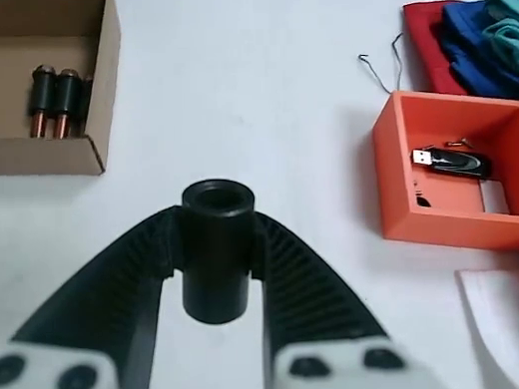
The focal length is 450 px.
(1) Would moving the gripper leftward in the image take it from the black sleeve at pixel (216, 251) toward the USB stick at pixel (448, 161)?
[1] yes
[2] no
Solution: 2
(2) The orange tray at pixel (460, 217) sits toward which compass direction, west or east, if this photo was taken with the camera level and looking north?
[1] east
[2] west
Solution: 1
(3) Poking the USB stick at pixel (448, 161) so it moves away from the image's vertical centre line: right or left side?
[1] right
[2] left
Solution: 2
